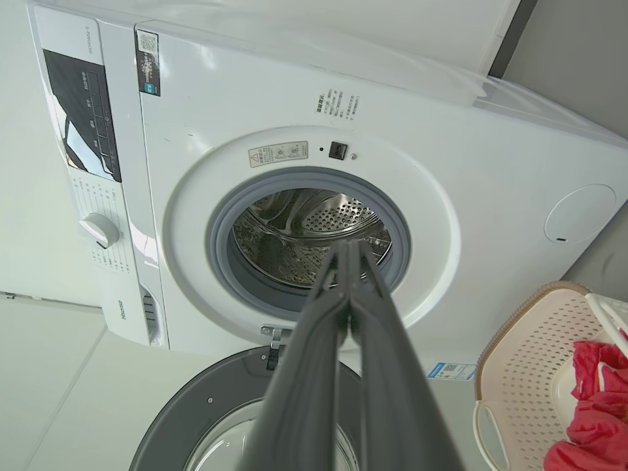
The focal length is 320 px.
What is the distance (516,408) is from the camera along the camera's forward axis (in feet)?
1.77

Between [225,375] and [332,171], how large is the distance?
1.400ft

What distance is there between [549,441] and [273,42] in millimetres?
752

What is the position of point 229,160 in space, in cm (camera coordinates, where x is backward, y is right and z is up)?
(-45.4, -11.6, 10.3)

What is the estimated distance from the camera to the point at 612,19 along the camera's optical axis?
0.54 m

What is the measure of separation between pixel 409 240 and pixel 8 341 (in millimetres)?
1706

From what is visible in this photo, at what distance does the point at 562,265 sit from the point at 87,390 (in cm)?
155.1

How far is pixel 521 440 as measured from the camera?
0.50 m

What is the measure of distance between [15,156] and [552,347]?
5.272 ft

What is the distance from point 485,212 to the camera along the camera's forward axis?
467 mm

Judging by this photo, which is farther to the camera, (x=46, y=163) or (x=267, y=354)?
(x=46, y=163)

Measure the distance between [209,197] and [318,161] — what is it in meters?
0.17

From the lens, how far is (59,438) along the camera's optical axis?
1.11m

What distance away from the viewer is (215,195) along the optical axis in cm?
48.9

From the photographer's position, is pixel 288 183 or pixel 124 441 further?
pixel 124 441

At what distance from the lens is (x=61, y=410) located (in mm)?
1186

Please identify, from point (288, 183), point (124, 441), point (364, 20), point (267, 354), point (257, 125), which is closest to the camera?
point (257, 125)

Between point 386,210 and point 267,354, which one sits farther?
point 267,354

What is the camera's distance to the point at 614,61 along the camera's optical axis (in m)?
0.53

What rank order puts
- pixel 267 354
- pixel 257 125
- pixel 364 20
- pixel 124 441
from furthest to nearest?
pixel 124 441
pixel 364 20
pixel 267 354
pixel 257 125

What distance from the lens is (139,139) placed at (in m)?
0.43

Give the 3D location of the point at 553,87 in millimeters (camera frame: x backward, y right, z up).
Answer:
(-673, 541, 335)

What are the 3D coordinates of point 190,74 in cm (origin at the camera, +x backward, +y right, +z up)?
(-37.3, -13.9, 18.1)
